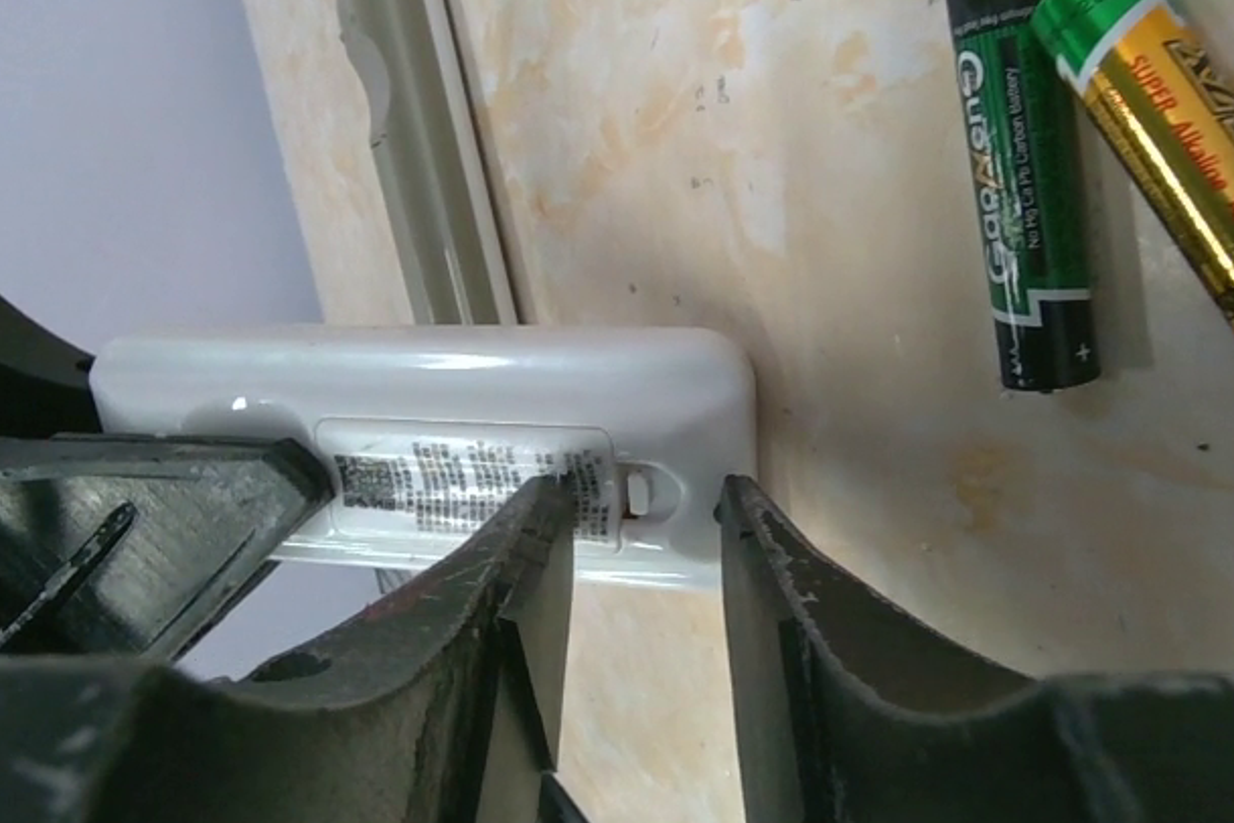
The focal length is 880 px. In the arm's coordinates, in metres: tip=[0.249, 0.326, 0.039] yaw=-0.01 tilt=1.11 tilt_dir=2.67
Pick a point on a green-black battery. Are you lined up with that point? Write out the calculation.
Green-black battery: at (1020, 122)
Where the gripper would land if lowered straight down: (641, 493)
Error right in the picture ≈ 0.049 m
Error up in the picture ≈ 0.068 m
Picture right, in the arm's axes = (cos(yaw), sin(yaw)) = (cos(-0.01), sin(-0.01)) = (1.000, -0.010)
Picture up, in the arm's axes = (-sin(yaw), cos(yaw)) = (0.010, 1.000)
Move = error right × picture right + error up × picture up = 0.049 × (1.000, -0.010) + 0.068 × (0.010, 1.000) = (0.050, 0.068) m
Goal = tip + move = (0.249, 0.326) + (0.050, 0.068) = (0.299, 0.394) m
Length of the move = √(0.050² + 0.068²) = 0.084 m
Lined up (within 0.02 m)? 0.084 ≥ 0.02, so no
